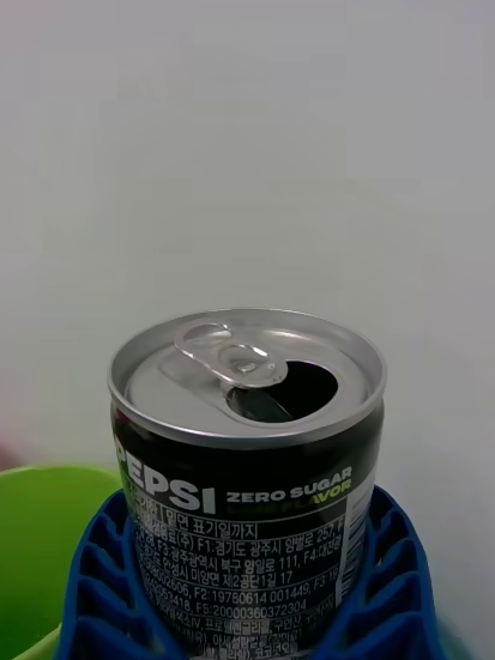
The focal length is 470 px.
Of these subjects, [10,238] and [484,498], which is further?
[10,238]

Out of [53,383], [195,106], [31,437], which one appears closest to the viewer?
[195,106]

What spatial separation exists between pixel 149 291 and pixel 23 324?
126mm

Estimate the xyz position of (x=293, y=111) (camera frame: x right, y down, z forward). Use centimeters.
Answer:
(1.9, -9.3, 20.1)

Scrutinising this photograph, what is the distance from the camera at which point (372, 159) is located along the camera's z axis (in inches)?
7.63

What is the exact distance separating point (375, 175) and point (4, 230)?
0.803 feet

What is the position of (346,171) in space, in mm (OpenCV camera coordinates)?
(42, -67, 199)

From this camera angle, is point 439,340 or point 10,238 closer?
point 439,340

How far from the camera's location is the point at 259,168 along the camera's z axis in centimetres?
21.6

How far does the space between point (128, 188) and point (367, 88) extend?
0.427ft

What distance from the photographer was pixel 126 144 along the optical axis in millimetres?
244

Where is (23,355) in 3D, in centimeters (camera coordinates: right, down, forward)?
(-16.7, 1.9, 34.9)

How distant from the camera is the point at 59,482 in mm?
326

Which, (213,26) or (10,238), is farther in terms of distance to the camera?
(10,238)

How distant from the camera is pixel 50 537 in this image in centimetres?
33.6

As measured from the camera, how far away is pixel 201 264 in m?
0.246

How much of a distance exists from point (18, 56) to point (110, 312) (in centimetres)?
15.0

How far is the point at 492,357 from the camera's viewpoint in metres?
0.195

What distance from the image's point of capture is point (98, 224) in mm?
270

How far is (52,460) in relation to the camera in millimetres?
382

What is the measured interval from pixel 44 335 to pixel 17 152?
0.396 feet

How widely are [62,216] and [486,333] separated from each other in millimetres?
237

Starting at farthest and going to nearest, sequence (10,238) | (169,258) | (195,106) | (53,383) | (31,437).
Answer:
(31,437) → (53,383) → (10,238) → (169,258) → (195,106)
